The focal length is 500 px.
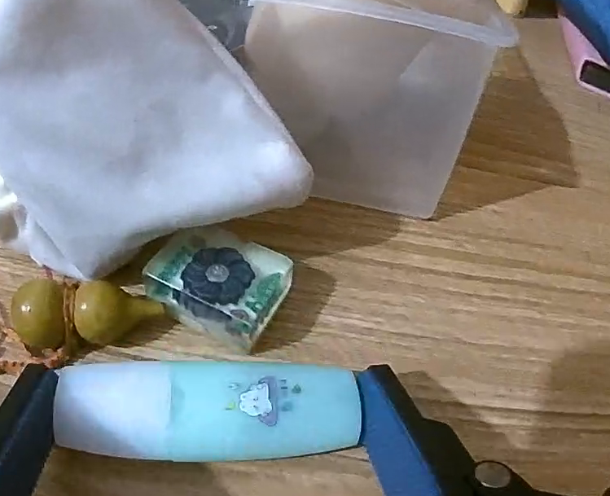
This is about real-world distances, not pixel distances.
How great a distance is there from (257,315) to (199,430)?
0.035m

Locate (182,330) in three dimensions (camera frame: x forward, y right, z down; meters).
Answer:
(0.134, -0.033, 0.023)

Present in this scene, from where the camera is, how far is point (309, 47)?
0.130m

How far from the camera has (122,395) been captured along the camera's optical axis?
0.103m

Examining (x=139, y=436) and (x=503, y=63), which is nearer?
(x=139, y=436)

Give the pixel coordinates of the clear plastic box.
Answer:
(376,0)

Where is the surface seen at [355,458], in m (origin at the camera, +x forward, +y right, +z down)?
(0.116, 0.014, 0.051)

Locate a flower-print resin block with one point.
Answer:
[221, 289]

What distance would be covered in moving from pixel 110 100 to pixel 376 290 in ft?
0.305

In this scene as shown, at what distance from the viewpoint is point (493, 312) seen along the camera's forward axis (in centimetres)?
15.1

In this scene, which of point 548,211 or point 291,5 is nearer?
point 291,5

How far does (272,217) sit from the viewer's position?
0.552 ft

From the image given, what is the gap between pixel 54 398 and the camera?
10.1 cm

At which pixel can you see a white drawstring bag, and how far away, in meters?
(91,98), 0.107 meters

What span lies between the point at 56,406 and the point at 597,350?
160 millimetres

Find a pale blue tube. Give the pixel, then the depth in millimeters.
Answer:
(213, 411), 105 millimeters

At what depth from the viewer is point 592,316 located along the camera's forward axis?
154 millimetres

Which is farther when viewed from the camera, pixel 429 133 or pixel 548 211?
pixel 548 211

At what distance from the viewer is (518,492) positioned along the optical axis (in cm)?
7.5

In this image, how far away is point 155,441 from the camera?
10.2cm

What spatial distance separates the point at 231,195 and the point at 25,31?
0.064m
